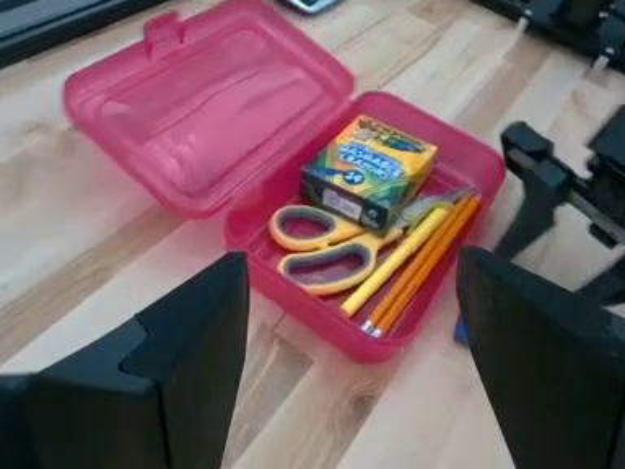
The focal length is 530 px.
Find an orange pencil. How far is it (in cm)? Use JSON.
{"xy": [467, 210], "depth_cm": 42.1}
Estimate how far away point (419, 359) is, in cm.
33.6
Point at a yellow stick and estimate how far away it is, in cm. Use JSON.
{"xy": [427, 225], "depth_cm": 39.4}
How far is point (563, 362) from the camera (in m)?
0.069
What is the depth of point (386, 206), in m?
0.369
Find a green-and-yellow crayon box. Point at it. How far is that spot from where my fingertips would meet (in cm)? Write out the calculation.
Where the fingertips would meet: at (353, 273), depth ≈ 11.0 cm
Green-and-yellow crayon box: at (367, 175), depth ≈ 38.8 cm
Forward = object depth − fingertip depth = 38.8 − 11.0 = 27.8 cm
Right of the fingertips ≈ 3.6 cm
Down from the fingertips ≈ -2.4 cm
Total distance = √(forward² + right² + down²) = √(27.8² + 3.6² + (-2.4)²) = 28.1 cm
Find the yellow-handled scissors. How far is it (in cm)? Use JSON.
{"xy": [344, 240], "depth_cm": 37.9}
